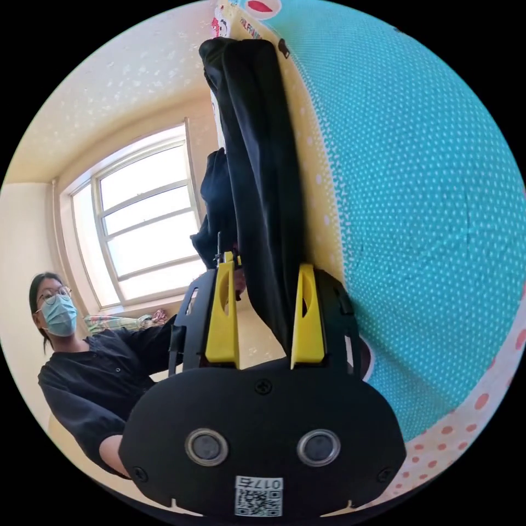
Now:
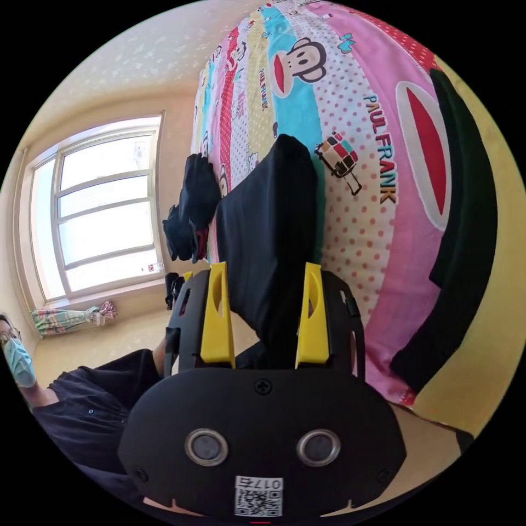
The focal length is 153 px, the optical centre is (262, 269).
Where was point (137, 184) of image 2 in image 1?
[178, 196]
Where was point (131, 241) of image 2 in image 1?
[180, 253]
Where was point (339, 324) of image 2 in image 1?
on the gripper
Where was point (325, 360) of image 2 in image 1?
on the gripper
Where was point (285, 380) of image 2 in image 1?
on the gripper
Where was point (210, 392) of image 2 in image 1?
on the gripper
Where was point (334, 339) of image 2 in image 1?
on the gripper
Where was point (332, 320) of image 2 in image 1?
on the gripper
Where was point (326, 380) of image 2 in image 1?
on the gripper
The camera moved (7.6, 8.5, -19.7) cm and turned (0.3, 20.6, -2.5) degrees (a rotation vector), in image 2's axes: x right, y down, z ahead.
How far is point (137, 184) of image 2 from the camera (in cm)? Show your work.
Match in image 1: (178, 196)
Lens distortion: too large to triangulate
Depth ≈ 117.6 cm
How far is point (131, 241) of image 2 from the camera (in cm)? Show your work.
Match in image 1: (180, 253)
Lens distortion: too large to triangulate
Depth ≈ 133.8 cm
